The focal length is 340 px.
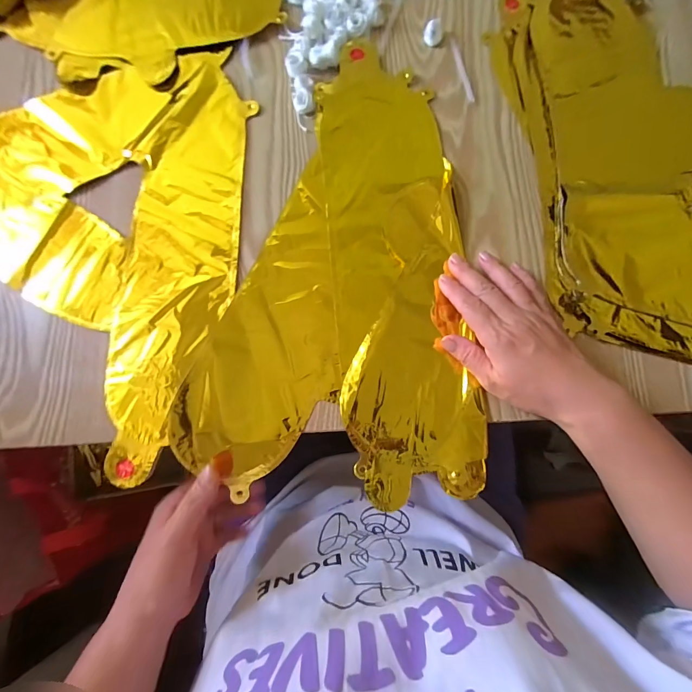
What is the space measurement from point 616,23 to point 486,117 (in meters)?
0.19

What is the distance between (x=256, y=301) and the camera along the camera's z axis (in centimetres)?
32.0

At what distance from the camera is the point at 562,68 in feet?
1.20

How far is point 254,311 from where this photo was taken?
12.52 inches

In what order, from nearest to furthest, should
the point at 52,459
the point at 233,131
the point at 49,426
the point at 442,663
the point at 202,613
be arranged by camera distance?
the point at 442,663, the point at 49,426, the point at 233,131, the point at 202,613, the point at 52,459

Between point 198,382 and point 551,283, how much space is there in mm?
341

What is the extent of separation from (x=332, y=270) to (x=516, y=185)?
0.21 meters

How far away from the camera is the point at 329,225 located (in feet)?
1.10

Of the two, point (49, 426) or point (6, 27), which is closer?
point (49, 426)

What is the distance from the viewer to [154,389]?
29.9 cm

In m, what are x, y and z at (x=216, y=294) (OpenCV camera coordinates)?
(-0.121, -0.048, 0.319)

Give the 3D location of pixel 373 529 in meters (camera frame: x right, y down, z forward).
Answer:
(0.028, 0.185, 0.345)

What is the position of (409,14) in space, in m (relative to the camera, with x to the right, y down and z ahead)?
(0.071, -0.370, 0.383)

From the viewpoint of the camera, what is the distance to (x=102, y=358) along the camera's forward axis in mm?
307

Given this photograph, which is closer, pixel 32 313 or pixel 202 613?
pixel 32 313

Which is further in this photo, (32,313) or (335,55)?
(335,55)

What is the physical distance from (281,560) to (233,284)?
0.860 feet

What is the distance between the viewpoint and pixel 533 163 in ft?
1.16

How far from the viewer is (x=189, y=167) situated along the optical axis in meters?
0.34

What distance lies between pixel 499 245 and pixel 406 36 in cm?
25.9

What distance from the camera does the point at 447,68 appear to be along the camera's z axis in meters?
0.37

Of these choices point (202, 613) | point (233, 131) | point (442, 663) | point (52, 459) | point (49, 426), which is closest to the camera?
point (442, 663)

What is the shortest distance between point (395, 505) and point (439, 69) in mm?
445
